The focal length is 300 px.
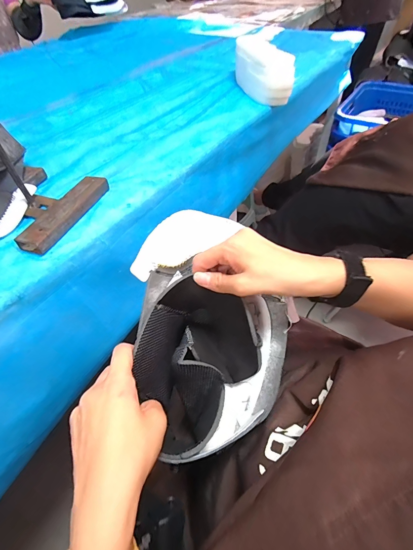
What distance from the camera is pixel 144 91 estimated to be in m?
0.82

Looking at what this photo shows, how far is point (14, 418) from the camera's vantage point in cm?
36.3

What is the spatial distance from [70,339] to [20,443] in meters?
0.14

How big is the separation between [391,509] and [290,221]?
2.923ft

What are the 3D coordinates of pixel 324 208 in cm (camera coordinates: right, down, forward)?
(33.2, -18.7, 83.6)

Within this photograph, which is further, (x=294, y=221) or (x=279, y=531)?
(x=294, y=221)

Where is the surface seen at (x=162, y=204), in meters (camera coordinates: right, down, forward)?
(-0.074, -0.118, 0.492)

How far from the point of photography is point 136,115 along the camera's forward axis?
2.274ft

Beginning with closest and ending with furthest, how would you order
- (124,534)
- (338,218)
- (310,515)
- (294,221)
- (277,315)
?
(310,515)
(124,534)
(277,315)
(338,218)
(294,221)

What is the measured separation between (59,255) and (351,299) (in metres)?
0.35

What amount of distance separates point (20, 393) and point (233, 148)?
0.56 m

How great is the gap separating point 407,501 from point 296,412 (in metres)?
0.14

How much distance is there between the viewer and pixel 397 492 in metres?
0.16

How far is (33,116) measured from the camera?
2.357 ft

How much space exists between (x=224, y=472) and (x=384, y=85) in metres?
1.81

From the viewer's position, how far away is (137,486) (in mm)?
215

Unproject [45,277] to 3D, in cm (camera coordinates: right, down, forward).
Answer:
(-19.7, 0.3, 36.3)

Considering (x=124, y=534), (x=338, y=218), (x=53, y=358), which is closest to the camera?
(x=124, y=534)

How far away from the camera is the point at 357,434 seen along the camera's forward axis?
7.27 inches

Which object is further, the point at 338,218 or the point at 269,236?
the point at 269,236

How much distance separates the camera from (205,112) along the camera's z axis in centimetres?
69.1

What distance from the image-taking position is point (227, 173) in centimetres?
64.0
